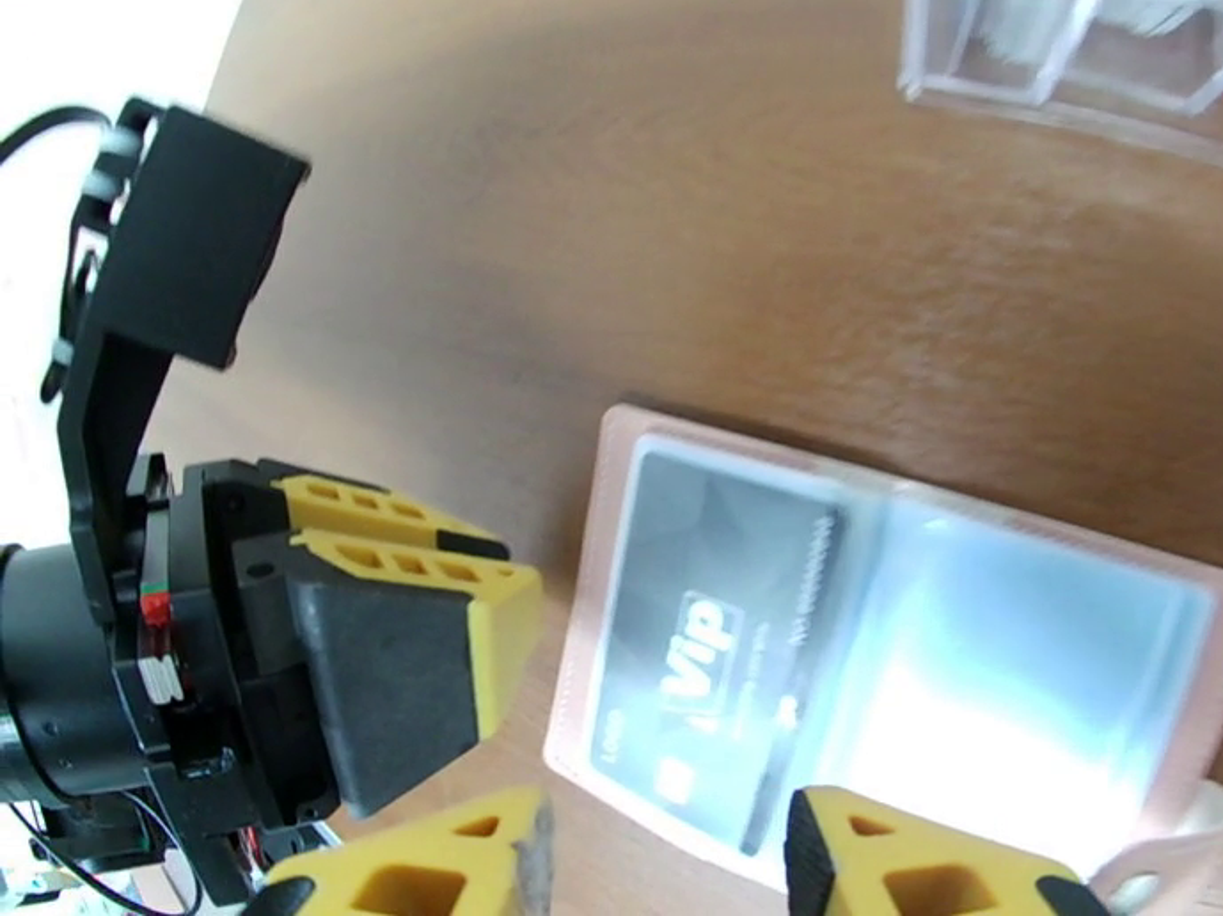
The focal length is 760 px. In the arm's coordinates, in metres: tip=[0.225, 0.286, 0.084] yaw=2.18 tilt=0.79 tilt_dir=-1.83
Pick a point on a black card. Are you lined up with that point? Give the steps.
Black card: at (726, 561)
Where the gripper would land if it went straight down: (893, 679)
Gap right in the image: about -0.037 m
Gap up in the image: about 0.025 m
Image right, in the arm's axes = (cos(yaw), sin(yaw)) = (cos(2.18), sin(2.18)) = (-0.572, 0.820)
Image up, in the arm's axes = (-sin(yaw), cos(yaw)) = (-0.820, -0.572)
Move = gap right * image right + gap up * image up = -0.037 * (-0.572, 0.820) + 0.025 * (-0.820, -0.572) = (0.001, -0.045) m
Goal = tip + move = (0.225, 0.286) + (0.001, -0.045) = (0.226, 0.241) m
Length of the move = sqrt(0.001^2 + (-0.045)^2) = 0.045 m
Lined up (within 0.02 m)? 0.045 >= 0.02, so no
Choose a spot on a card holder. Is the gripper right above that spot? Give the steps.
Card holder: at (796, 618)
Where the gripper would land if it went straight down: (893, 679)
Gap right in the image: about -0.020 m
Gap up in the image: about 0.013 m
Image right, in the arm's axes = (cos(yaw), sin(yaw)) = (cos(2.18), sin(2.18)) = (-0.572, 0.820)
Image up, in the arm's axes = (-sin(yaw), cos(yaw)) = (-0.820, -0.572)
Move = gap right * image right + gap up * image up = -0.020 * (-0.572, 0.820) + 0.013 * (-0.820, -0.572) = (0.001, -0.024) m
Goal = tip + move = (0.225, 0.286) + (0.001, -0.024) = (0.226, 0.262) m
Length of the move = sqrt(0.001^2 + (-0.024)^2) = 0.024 m
Lined up (within 0.02 m)? 0.024 >= 0.02, so no
